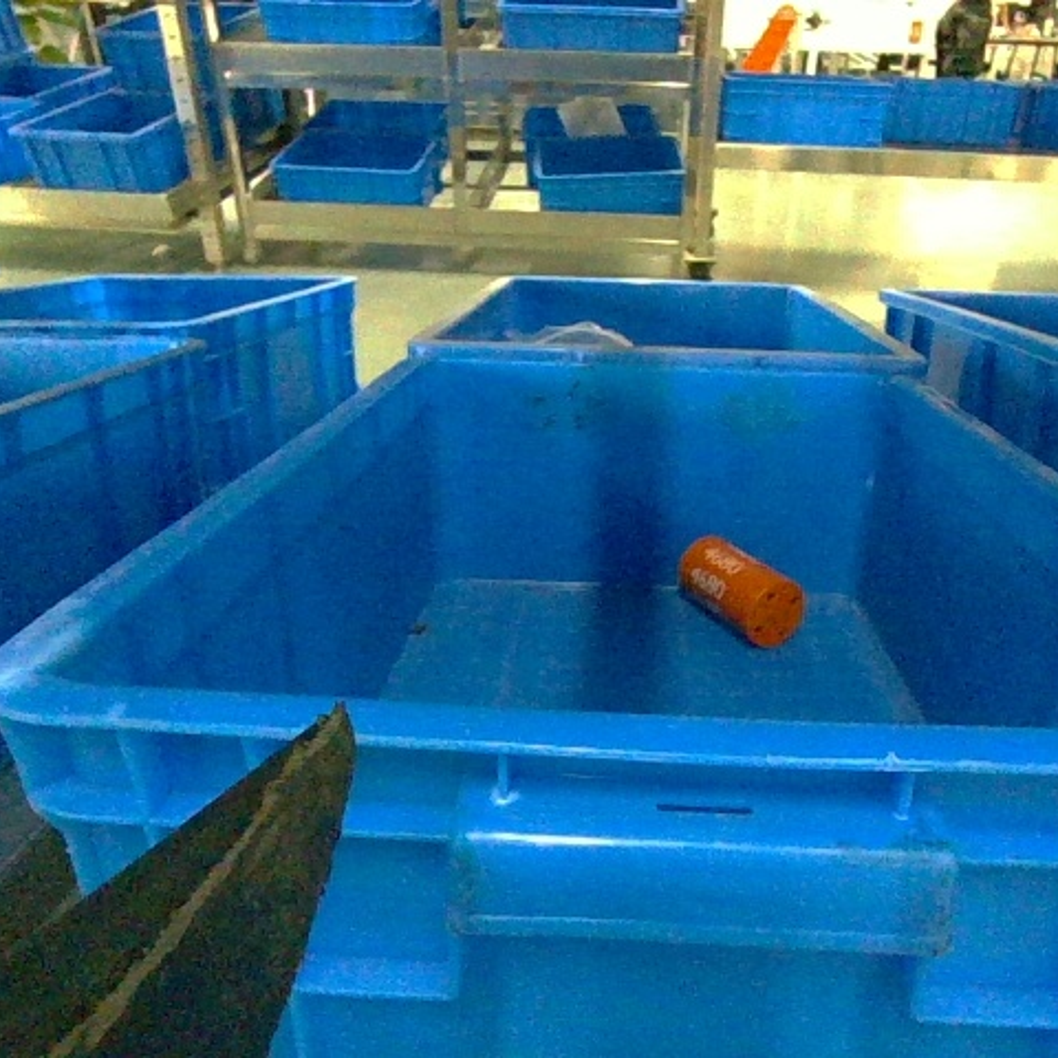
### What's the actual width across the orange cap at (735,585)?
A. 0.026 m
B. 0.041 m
B. 0.041 m

